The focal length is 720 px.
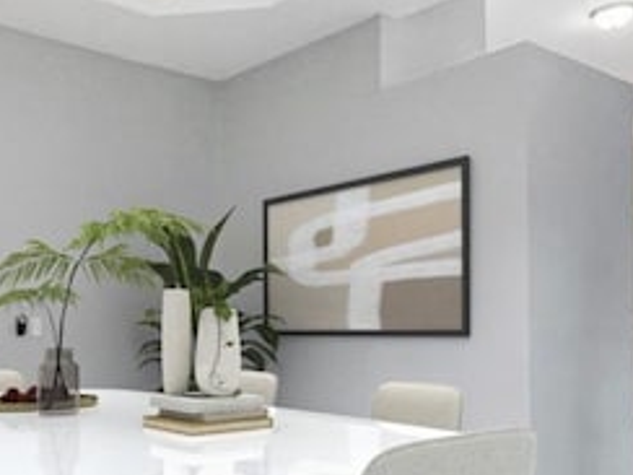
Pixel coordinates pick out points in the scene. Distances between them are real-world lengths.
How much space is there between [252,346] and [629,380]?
208cm

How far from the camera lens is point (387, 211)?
4.32m

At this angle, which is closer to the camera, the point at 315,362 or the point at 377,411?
the point at 377,411

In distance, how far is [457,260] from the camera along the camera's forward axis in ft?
13.1

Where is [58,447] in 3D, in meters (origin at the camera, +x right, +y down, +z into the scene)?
(-0.56, 0.46, 1.47)

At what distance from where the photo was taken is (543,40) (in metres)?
6.17

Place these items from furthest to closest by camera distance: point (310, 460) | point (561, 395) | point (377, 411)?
1. point (561, 395)
2. point (377, 411)
3. point (310, 460)

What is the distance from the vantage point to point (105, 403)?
2410 millimetres

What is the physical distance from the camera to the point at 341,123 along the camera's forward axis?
467cm

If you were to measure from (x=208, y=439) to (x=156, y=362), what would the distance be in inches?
130

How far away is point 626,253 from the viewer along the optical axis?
4523mm

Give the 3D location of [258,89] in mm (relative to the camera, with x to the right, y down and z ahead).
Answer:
(-453, -1010, 5207)

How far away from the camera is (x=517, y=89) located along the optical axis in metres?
3.92

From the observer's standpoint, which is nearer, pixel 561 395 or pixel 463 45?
pixel 561 395

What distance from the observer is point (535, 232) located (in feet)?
12.7

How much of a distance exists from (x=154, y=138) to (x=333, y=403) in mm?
2168

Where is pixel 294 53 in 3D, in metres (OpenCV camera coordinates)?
(-0.20, -1.18, 5.00)

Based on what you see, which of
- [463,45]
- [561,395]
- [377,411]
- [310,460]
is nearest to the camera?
[310,460]

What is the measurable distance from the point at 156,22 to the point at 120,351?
6.85ft

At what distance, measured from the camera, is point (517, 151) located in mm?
3895

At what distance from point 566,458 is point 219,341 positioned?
261cm

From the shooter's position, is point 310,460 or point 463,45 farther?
point 463,45

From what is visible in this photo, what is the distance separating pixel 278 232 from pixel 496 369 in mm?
1672
